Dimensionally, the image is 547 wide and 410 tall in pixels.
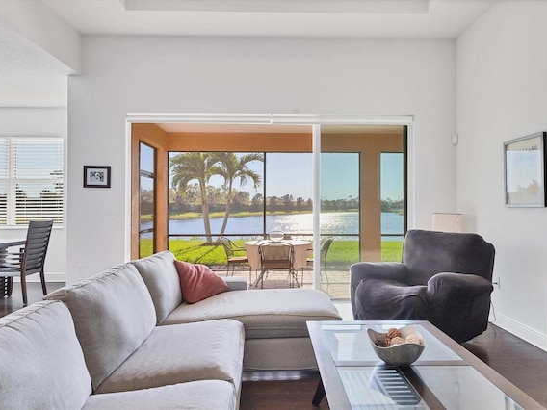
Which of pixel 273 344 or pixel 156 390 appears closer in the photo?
pixel 156 390

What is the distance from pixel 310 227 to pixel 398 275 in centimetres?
450

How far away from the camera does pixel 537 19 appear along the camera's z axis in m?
3.31

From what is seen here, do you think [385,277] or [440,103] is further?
[440,103]

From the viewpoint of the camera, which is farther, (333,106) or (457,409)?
(333,106)

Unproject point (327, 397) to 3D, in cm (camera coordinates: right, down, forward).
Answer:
(20, 72, 151)

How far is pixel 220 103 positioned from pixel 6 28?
2.07m

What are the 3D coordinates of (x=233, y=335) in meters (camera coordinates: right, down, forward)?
(-0.23, 0.74, 2.29)

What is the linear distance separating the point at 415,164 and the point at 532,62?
1618 millimetres

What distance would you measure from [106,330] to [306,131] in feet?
20.6

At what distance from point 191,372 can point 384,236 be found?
357 centimetres

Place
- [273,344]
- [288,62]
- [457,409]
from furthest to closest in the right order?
[288,62]
[273,344]
[457,409]

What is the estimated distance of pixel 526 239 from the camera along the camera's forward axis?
3.46 metres

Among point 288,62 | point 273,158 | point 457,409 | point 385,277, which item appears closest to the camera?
point 457,409

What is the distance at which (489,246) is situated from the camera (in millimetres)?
3333

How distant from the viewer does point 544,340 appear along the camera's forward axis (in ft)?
10.5

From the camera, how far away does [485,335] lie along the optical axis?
3.61 meters

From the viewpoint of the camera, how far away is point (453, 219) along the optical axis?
4.22 m

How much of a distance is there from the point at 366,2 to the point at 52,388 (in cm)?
420

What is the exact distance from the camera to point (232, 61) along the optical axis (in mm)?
4678

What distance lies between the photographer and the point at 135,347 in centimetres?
205

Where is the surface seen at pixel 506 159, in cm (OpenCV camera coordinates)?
(218, -43, 375)

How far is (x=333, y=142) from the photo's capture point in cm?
485
